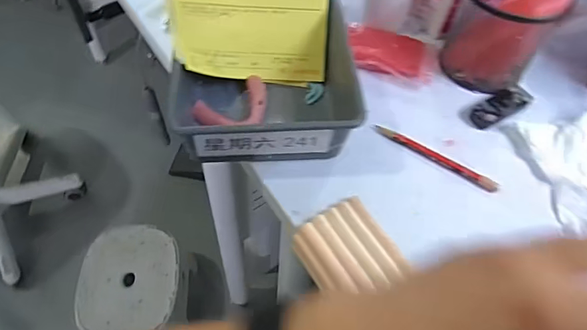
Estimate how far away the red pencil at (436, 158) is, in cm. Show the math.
Opposite edges: (375, 127), (498, 190)
Physical span parallel to the image plane ≈ 12.2 cm
Apparent span = sqrt((498 - 375)^2 + (190 - 127)^2) = 138 px
Focal length ≈ 450 px
Depth = focal length * physical span / apparent span = 450 * 12.2 / 138 = 39.8 cm
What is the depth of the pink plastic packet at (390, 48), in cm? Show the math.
Opposite edges: (348, 40), (433, 60)
Physical span parallel to the image plane ≈ 9.1 cm
Apparent span = sqrt((433 - 348)^2 + (60 - 40)^2) = 87 px
Depth = focal length * physical span / apparent span = 450 * 9.1 / 87 = 47.1 cm
